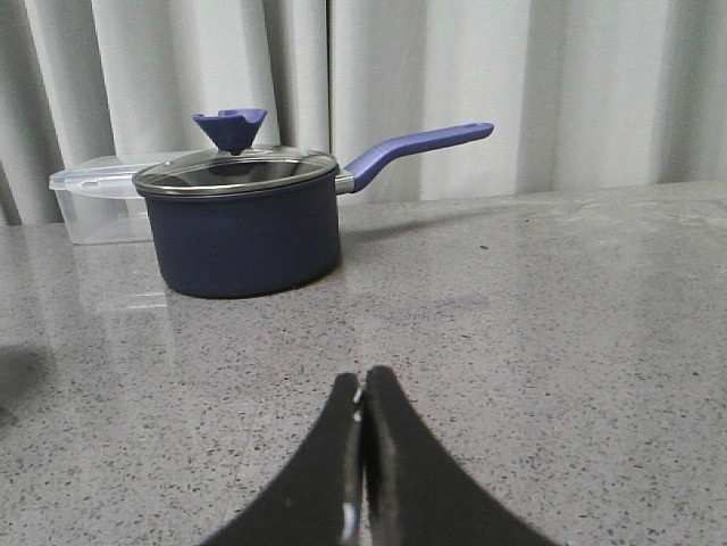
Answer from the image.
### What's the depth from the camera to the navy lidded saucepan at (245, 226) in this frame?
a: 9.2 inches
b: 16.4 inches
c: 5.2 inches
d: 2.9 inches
b: 16.4 inches

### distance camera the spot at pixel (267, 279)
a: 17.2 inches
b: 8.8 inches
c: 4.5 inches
a: 17.2 inches

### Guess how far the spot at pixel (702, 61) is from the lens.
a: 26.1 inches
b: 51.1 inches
a: 26.1 inches

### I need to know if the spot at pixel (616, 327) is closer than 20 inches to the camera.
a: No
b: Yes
b: Yes

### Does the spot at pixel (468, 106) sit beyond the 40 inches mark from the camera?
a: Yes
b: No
b: No

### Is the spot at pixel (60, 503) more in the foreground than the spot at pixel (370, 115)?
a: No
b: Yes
b: Yes

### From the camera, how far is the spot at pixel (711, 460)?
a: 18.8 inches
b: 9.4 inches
b: 9.4 inches

